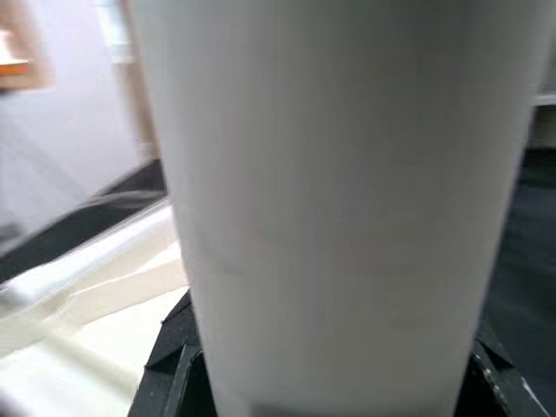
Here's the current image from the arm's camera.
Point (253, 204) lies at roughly 2 in from the camera.
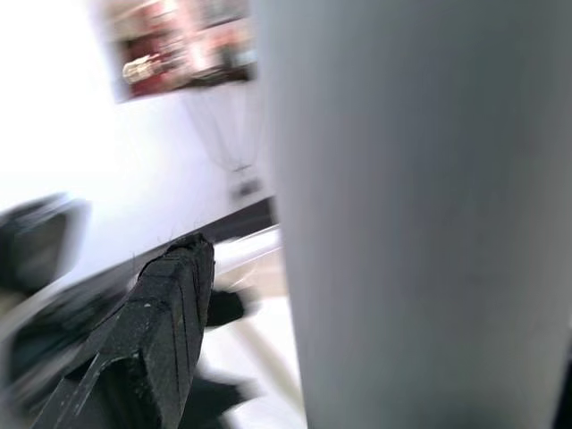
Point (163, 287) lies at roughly 3 in from the camera.
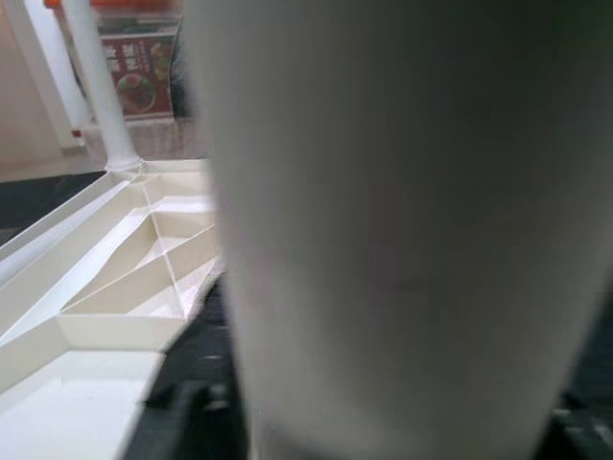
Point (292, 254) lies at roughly 2 in from the camera.
